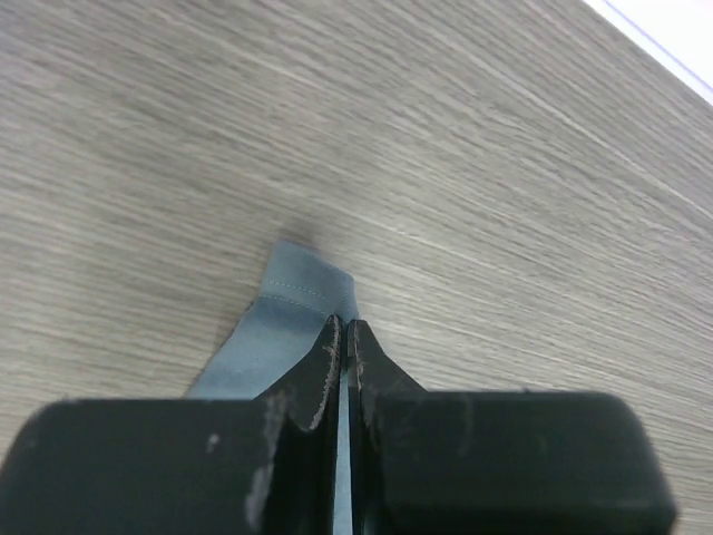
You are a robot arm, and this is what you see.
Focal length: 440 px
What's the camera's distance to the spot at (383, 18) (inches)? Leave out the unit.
6.0
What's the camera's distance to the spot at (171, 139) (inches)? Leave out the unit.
5.5
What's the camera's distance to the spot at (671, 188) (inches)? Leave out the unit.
8.3
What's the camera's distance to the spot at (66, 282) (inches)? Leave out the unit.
5.5
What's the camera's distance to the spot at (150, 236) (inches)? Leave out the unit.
5.7
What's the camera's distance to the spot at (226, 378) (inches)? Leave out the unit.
6.4
